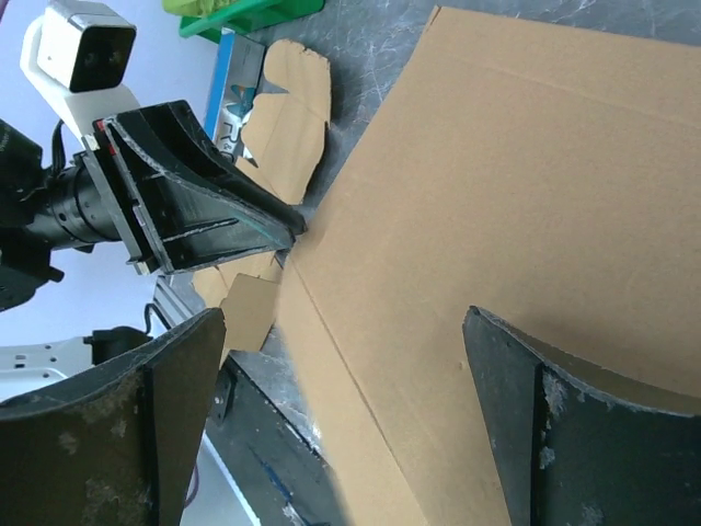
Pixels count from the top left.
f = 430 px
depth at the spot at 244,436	49 centimetres
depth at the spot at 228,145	58 centimetres
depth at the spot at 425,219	21 centimetres
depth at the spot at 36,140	68 centimetres
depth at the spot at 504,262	17 centimetres
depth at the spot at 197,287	64 centimetres
